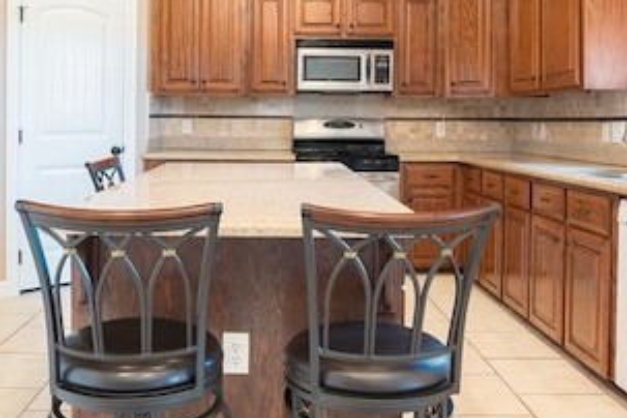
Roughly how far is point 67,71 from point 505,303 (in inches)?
123

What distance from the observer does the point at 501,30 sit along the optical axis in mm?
4452

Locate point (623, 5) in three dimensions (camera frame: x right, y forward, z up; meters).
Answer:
(1.70, 3.38, 1.14)

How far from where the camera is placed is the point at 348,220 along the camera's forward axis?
4.18ft

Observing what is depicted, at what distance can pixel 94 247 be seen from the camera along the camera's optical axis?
5.56ft

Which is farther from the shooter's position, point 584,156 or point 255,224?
point 584,156

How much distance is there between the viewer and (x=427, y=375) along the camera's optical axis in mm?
1432

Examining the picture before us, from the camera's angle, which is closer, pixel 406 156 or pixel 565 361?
pixel 565 361

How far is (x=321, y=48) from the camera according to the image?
4646 mm

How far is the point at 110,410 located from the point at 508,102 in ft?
14.6

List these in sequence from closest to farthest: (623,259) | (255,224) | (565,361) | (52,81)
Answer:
(255,224)
(623,259)
(565,361)
(52,81)

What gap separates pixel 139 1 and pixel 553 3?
2762 millimetres

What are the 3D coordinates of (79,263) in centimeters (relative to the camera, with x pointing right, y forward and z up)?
(-53, 135, -12)

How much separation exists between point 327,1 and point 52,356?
386cm

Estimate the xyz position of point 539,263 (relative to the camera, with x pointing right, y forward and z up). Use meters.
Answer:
(1.16, 3.34, -0.26)

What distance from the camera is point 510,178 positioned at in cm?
367

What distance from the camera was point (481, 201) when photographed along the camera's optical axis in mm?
4174

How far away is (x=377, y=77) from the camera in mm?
4717

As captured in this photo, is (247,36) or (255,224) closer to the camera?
(255,224)

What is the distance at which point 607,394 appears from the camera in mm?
2806

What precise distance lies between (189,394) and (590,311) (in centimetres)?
207

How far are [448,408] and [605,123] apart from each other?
9.39ft

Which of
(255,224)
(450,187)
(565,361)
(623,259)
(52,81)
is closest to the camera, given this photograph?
(255,224)
